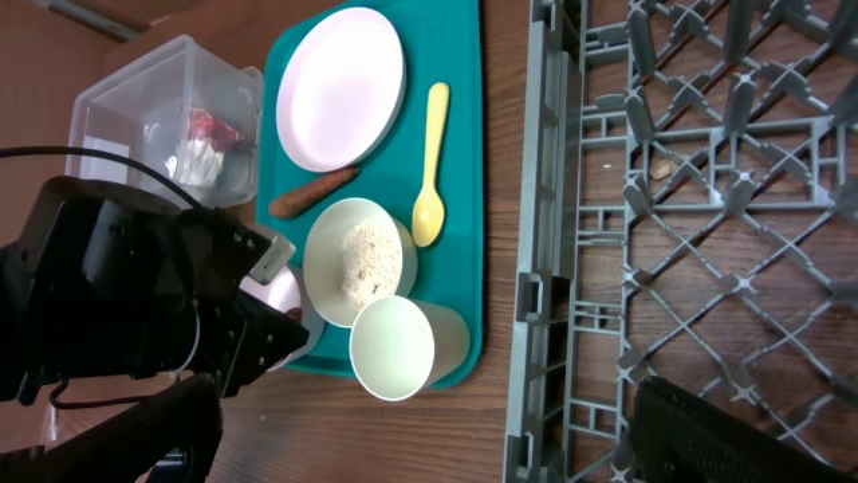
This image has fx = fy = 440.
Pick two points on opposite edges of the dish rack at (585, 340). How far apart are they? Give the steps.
Actual size ~ 18.8 cm
Opposite edges: (519, 240), (834, 240)
Apparent size = 834 - 519 = 315 px
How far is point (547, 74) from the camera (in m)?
0.29
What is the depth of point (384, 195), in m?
0.45
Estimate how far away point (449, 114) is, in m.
0.42
